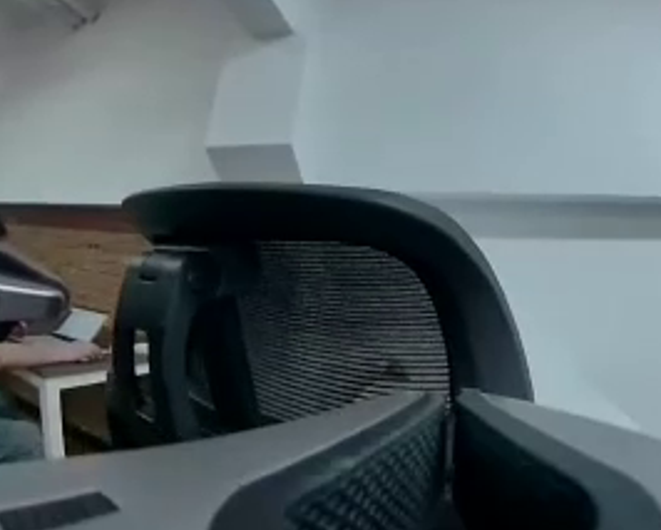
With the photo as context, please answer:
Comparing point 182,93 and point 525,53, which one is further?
point 182,93

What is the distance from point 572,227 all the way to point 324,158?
115.2 centimetres

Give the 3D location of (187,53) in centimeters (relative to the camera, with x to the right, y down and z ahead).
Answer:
(-92.2, -120.7, 211.2)

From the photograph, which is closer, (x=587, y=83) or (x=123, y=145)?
(x=587, y=83)

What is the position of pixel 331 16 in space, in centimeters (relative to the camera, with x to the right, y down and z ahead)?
(-6.5, -128.5, 176.1)

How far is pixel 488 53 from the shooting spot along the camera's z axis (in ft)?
4.72

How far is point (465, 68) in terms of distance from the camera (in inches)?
57.94

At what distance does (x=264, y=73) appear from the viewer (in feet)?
5.22

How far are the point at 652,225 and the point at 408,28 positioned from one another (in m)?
1.51

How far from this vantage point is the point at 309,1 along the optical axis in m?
1.73

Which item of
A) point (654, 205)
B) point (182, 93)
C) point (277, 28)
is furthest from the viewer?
point (182, 93)

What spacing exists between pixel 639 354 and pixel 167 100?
276.0cm

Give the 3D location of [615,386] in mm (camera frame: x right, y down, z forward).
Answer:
(1134, 563, 1248)

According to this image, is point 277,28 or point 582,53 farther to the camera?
point 277,28

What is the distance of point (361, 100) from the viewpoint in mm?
1633

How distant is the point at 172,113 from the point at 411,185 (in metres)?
1.47

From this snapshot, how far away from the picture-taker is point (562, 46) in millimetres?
1314

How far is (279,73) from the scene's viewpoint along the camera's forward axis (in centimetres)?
156.4

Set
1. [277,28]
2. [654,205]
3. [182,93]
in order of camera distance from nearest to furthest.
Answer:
[654,205] → [277,28] → [182,93]

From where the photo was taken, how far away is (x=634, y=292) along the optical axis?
1.25 metres

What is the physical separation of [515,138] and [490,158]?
0.471ft

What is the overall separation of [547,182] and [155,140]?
81.72 inches

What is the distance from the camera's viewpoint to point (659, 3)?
3.687ft
